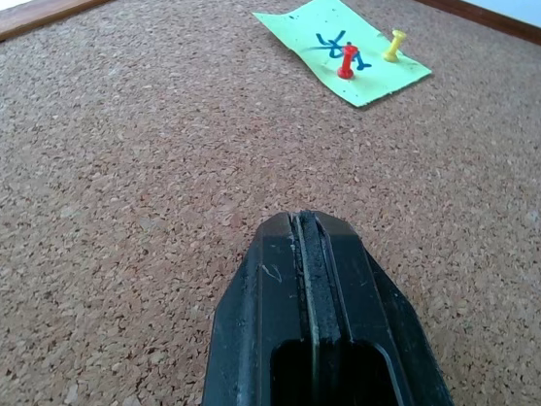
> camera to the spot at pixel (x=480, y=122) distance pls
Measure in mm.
158 mm from the camera.
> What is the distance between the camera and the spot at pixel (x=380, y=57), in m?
Approximately 0.181 m.
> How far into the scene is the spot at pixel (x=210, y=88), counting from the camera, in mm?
That's 150 mm.
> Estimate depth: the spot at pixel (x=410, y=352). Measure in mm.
Depth: 60 mm.
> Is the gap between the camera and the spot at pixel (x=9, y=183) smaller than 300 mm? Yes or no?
yes
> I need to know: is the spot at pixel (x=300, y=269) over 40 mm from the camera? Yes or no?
yes
